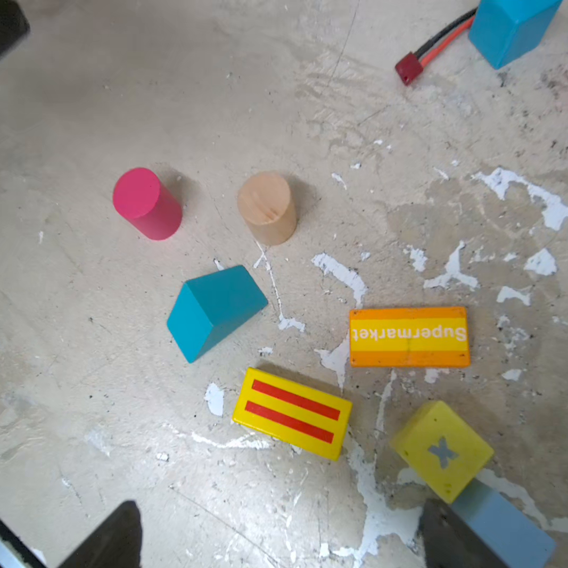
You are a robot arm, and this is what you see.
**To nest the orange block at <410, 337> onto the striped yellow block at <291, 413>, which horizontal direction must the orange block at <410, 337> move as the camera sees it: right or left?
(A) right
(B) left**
B

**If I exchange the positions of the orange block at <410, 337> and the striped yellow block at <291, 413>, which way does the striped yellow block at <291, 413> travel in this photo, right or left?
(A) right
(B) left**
A

